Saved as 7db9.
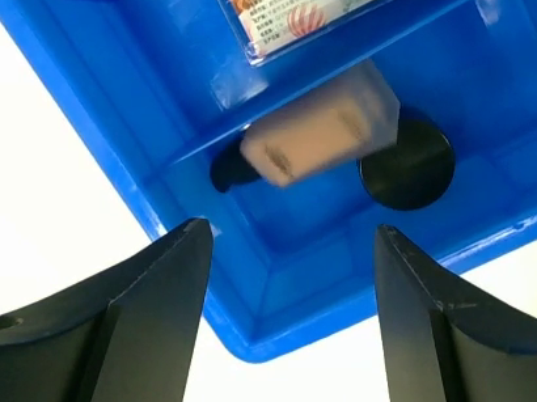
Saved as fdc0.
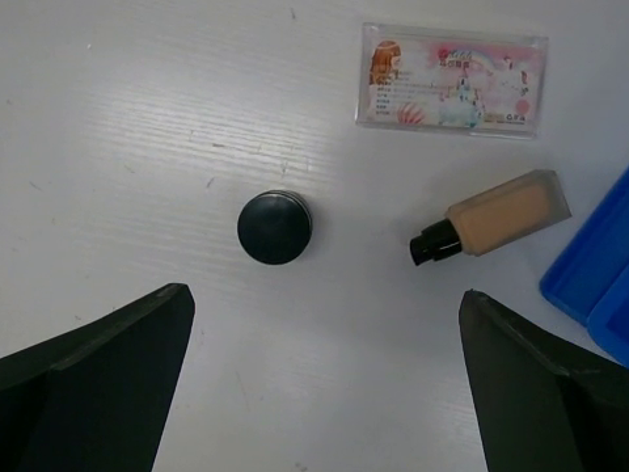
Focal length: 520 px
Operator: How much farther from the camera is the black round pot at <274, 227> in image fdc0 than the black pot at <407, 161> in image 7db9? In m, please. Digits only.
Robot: 0.07
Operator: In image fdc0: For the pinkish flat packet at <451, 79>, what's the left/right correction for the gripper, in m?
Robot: right by 0.07
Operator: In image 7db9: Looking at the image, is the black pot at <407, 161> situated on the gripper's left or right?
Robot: right
